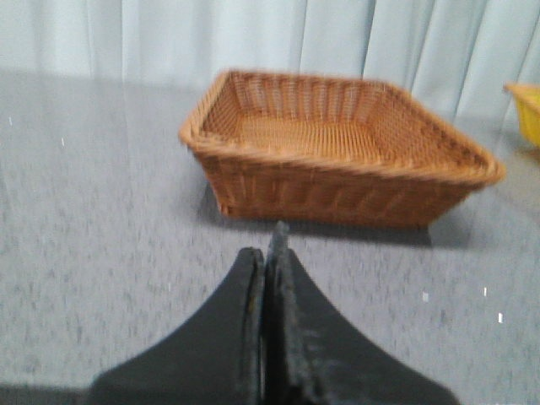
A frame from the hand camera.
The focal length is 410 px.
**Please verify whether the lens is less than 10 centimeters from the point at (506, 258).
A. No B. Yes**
A.

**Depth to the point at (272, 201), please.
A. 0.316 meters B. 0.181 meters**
A.

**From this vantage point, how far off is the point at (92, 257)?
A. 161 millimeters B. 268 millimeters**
B.

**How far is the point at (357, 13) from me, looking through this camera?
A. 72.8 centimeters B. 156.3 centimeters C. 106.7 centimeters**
A.

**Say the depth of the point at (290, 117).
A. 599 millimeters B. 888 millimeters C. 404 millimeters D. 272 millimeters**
A.

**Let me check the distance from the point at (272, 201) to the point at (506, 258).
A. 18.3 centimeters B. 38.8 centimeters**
A.

